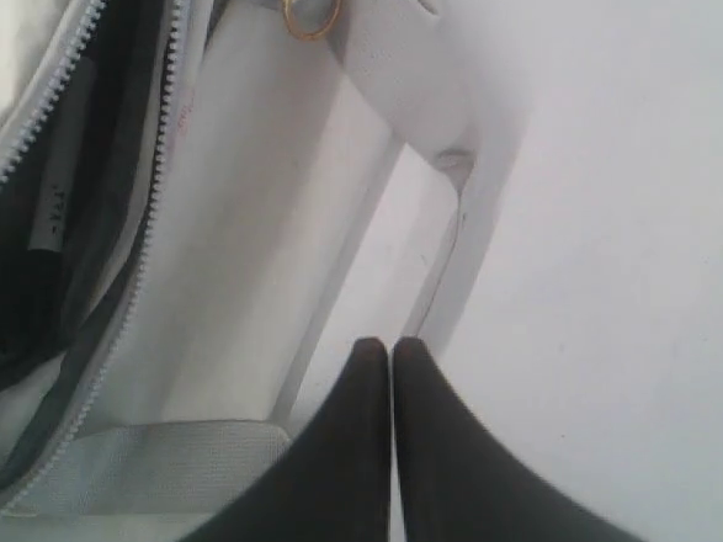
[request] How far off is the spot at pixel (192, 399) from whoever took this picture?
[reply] about 28.9 cm
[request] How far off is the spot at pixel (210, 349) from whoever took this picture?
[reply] about 28.1 cm
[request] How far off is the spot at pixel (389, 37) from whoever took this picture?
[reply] about 24.0 cm
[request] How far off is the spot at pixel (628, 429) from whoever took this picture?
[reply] about 24.8 cm
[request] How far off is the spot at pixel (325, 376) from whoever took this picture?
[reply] about 28.5 cm
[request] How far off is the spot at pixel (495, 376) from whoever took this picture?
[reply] about 26.2 cm
